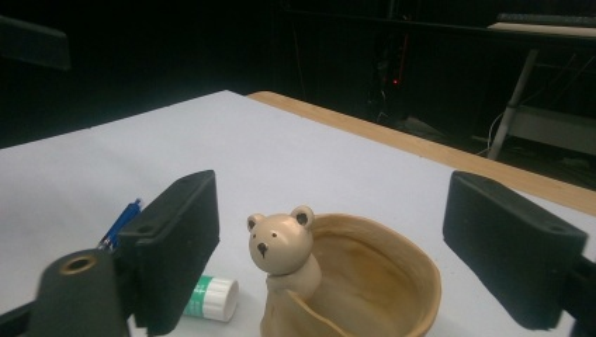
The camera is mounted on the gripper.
### Estimate the distance that separates point (363, 299) and point (108, 180). In cm, please. Number only.
28.7

### Please verify whether the lens is less than 16 cm from point (158, 315). Yes or no?
Yes

### Less than 20 cm from the camera: is that where point (271, 308) is? Yes or no?
Yes

